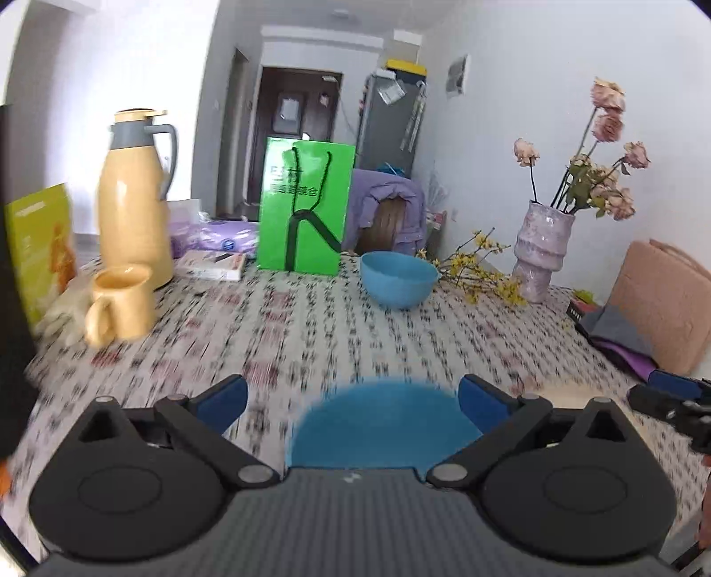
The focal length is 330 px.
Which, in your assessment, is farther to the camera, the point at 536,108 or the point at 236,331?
the point at 536,108

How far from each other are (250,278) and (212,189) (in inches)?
120.03

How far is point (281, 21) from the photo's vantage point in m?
3.16

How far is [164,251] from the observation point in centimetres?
51.4

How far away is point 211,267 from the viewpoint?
59.1cm

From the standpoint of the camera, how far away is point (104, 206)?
0.41 metres

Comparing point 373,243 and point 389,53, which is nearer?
point 373,243

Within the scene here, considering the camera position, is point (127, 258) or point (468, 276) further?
point (468, 276)

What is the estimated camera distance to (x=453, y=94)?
2098 mm

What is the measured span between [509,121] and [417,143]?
5.318ft

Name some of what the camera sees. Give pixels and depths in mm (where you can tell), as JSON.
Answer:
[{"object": "yellow thermos", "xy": [133, 199], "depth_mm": 428}, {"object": "blue bowl", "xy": [397, 279]}, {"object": "green paper bag", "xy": [307, 206], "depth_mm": 633}]

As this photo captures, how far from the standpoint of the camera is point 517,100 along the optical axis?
4.344 feet

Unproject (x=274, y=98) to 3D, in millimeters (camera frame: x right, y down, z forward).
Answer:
(-1159, -2878, 4132)

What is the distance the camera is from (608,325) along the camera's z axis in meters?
0.56

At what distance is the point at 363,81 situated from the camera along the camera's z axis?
408.3 centimetres

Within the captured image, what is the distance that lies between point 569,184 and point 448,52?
8.007ft

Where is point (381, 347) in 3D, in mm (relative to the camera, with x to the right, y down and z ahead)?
(40, 75, 477)

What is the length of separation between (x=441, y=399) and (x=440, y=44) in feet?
10.76
